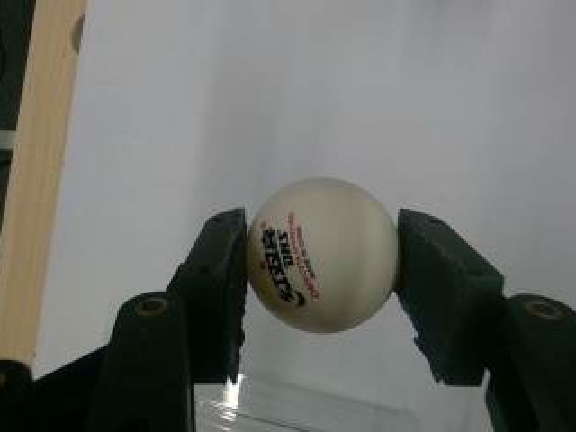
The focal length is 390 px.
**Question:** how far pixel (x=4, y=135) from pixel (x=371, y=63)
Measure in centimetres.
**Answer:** 149 cm

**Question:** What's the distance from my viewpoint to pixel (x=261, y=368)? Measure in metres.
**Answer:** Pixel (x=261, y=368) sits about 0.34 m away.

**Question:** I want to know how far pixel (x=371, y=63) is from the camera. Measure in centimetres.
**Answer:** Roughly 33 cm from the viewpoint.

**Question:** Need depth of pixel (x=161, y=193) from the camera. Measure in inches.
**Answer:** The depth is 15 in.

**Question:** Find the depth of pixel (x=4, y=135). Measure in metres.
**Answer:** Maybe 1.36 m.

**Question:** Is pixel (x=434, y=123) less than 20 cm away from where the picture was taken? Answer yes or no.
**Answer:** No.

